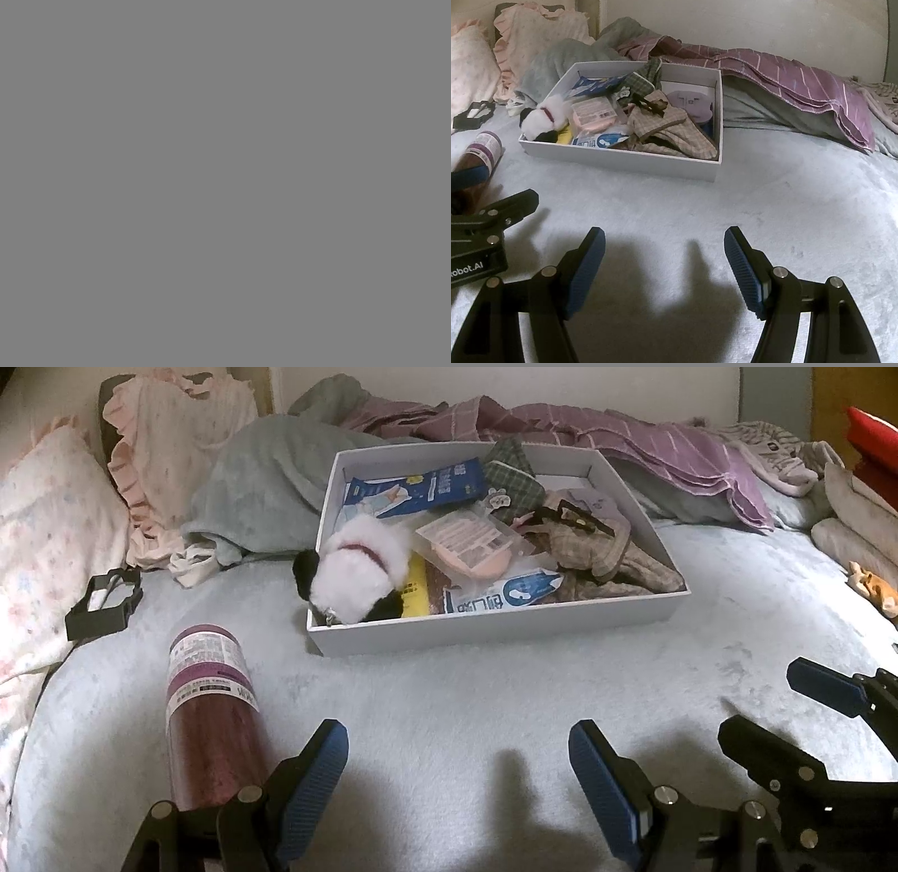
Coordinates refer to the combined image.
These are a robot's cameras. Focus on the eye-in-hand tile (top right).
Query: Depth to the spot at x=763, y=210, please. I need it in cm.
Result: 20.1 centimetres
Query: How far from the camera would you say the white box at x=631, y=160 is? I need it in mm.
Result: 221 millimetres
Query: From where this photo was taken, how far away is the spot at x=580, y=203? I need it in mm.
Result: 190 millimetres
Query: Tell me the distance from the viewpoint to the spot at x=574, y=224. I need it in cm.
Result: 16.9 centimetres
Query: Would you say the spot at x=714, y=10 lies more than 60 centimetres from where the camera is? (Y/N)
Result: Y
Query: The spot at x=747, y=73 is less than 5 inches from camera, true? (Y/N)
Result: N
